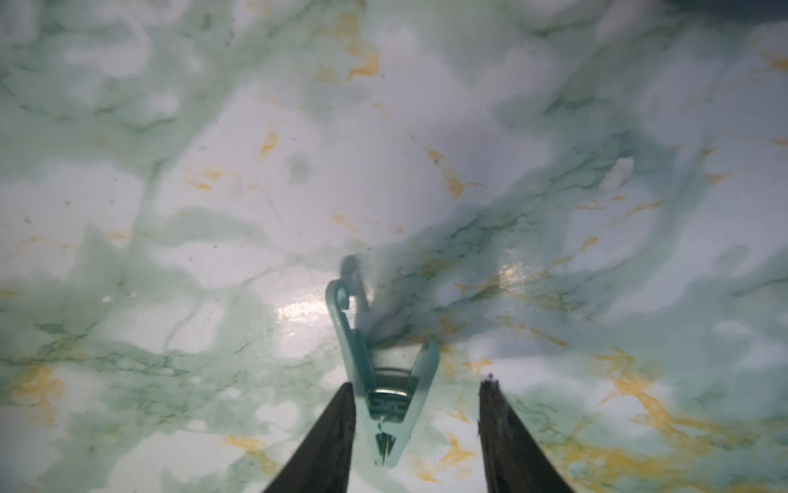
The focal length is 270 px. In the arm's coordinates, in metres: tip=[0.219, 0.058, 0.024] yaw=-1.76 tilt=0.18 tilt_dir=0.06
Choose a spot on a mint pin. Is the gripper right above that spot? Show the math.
Mint pin: pixel (383, 410)
Where the gripper would land: (412, 364)
Gap right in the picture ≈ -0.011 m
Gap up in the picture ≈ -0.017 m
Picture right, in the arm's axes = (cos(yaw), sin(yaw)) = (cos(-1.76), sin(-1.76)) = (-0.188, -0.982)
Picture up, in the arm's axes = (-sin(yaw), cos(yaw)) = (0.982, -0.188)
Move = gap right × picture right + gap up × picture up = -0.011 × (-0.188, -0.982) + (-0.017) × (0.982, -0.188) = (-0.015, 0.014) m
New position = tip + move = (0.219, 0.058) + (-0.015, 0.014) = (0.204, 0.072) m
Length of the move = √((-0.015)² + 0.014²) = 0.021 m
Lined up (within 0.02 m)? 0.021 ≥ 0.02, so no
